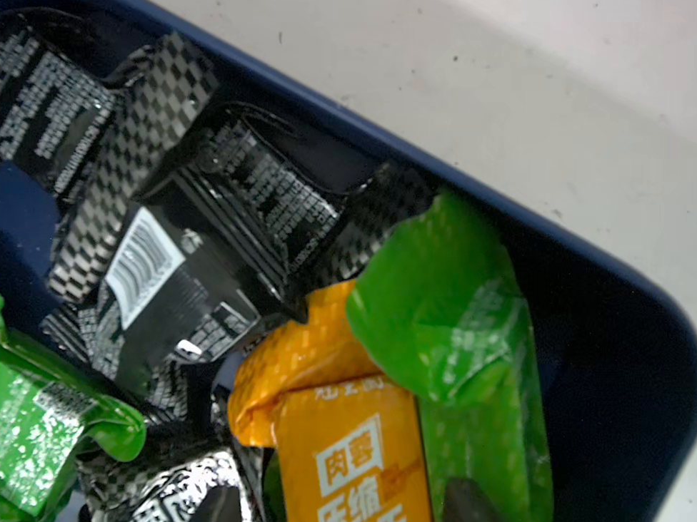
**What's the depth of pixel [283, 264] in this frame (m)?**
The depth is 0.116 m.

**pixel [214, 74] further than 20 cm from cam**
No.

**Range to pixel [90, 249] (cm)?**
I'd estimate 12.0 cm.

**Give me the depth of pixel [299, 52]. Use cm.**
Somewhere near 14.5 cm.

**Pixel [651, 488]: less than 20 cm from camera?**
Yes.

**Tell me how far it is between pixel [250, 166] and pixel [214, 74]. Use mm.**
Just about 24 mm.

